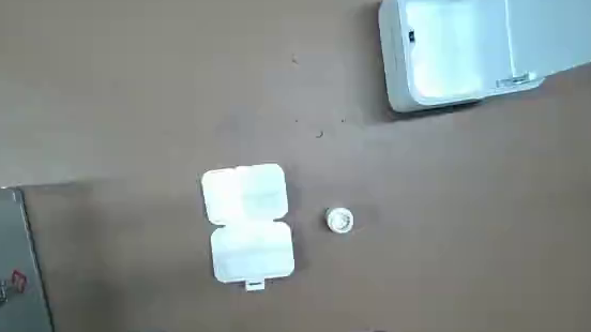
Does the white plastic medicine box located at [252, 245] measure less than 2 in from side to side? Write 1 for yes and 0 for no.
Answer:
0
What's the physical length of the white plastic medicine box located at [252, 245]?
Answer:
6.5 in
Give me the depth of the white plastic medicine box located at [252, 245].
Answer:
22.4 in
